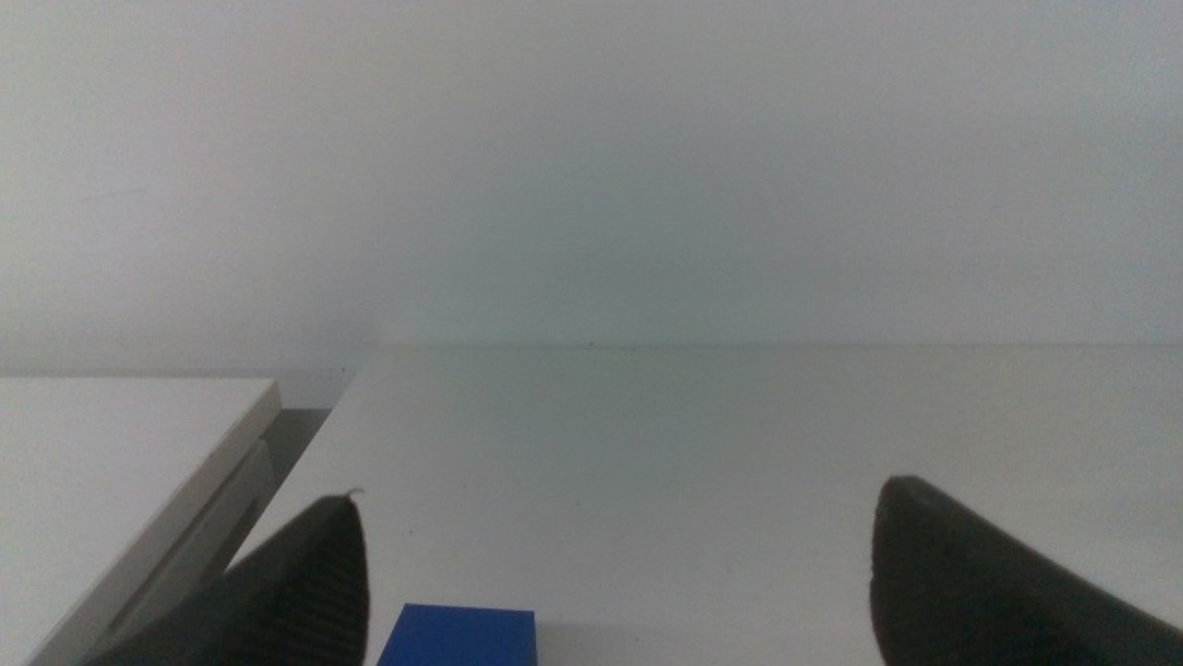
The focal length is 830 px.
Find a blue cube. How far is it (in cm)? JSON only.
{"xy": [446, 635], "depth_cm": 30.3}
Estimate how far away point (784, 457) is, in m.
0.507
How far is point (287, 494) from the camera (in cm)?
48.5
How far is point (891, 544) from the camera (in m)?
0.112
